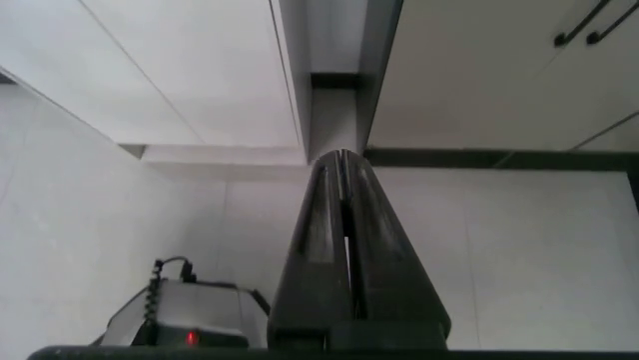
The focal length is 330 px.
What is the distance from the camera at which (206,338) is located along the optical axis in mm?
945

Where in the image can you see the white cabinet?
[200,70]
